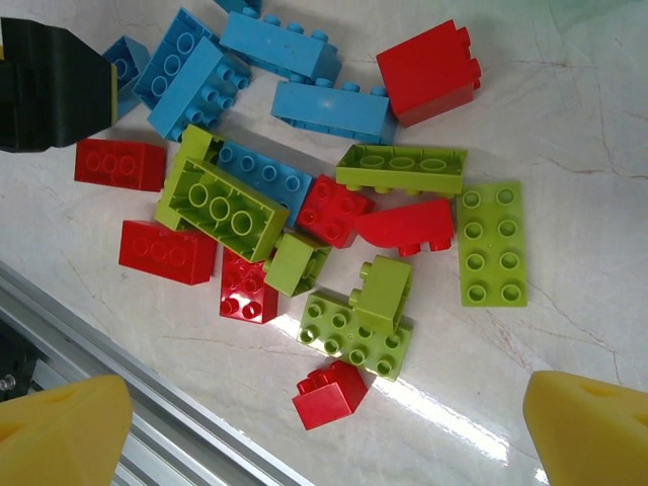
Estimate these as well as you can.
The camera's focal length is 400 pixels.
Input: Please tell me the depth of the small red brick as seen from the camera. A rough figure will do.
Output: about 21 cm
